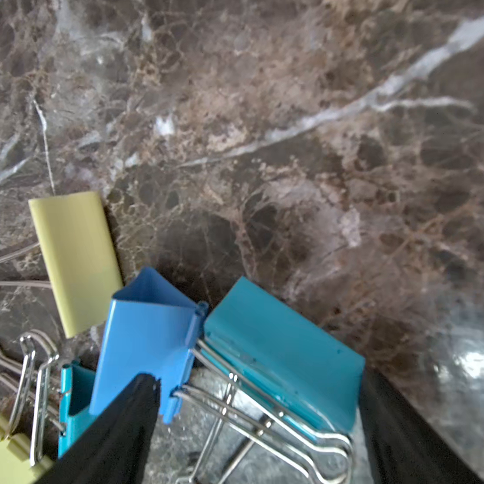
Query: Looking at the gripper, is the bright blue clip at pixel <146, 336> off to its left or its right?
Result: left
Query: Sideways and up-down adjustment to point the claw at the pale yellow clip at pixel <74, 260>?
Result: left by 71 mm and up by 25 mm
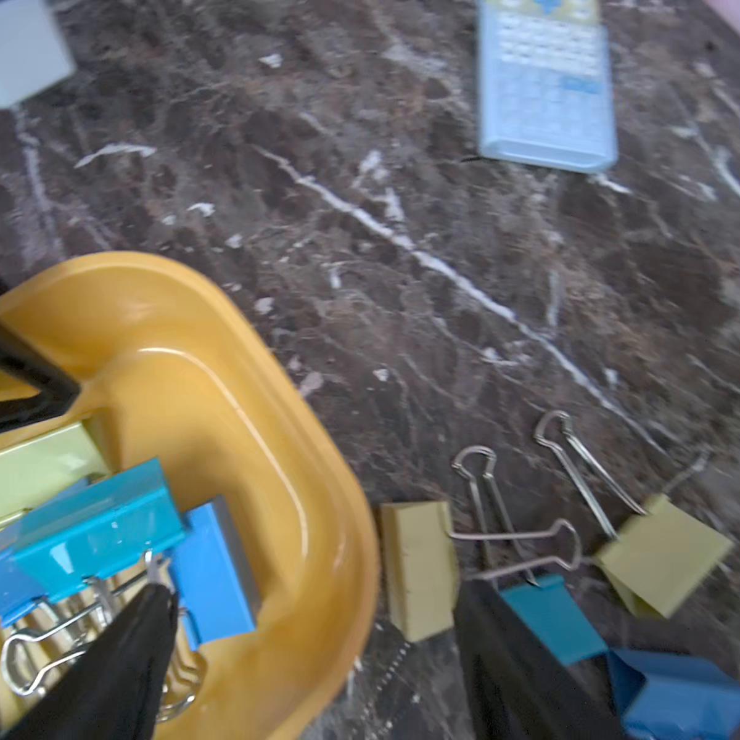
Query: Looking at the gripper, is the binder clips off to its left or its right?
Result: left
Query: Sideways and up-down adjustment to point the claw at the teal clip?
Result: right by 112 mm and down by 93 mm
